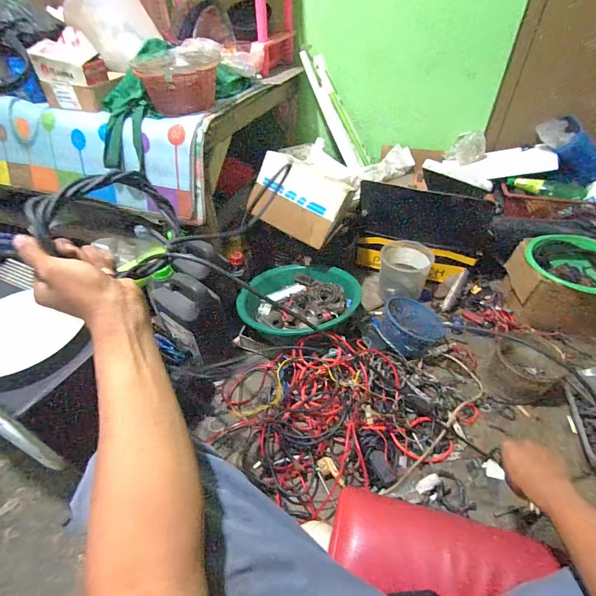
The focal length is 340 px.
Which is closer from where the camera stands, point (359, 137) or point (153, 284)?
point (153, 284)

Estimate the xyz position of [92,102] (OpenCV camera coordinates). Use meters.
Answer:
(-0.518, -0.492, 0.864)

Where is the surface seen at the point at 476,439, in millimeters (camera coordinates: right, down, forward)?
(432, 342, 829)

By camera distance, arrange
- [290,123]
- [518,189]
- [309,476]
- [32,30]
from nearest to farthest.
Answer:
[309,476] < [32,30] < [518,189] < [290,123]

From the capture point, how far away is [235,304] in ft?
3.24

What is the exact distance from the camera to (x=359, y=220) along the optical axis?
1183 millimetres

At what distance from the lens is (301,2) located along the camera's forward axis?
3.531 feet

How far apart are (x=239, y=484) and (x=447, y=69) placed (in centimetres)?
131.3

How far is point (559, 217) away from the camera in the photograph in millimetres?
1083

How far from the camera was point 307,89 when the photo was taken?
3.950 ft

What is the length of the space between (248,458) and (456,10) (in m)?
1.36

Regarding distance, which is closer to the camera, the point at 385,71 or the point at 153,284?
the point at 153,284

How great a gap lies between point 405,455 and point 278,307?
0.49m

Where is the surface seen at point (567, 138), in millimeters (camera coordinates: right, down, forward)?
(793, -468, 1008)

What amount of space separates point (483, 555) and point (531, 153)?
1.11 m

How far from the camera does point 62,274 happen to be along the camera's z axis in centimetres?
31.8

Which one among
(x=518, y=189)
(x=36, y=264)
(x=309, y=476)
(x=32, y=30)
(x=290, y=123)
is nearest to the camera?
(x=36, y=264)

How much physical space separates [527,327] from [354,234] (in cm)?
61.4

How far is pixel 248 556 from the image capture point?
1.141ft

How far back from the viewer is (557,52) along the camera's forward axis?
989mm

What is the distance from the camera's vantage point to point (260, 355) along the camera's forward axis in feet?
3.28

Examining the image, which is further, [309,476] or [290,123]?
[290,123]

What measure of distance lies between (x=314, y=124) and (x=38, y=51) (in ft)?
2.74
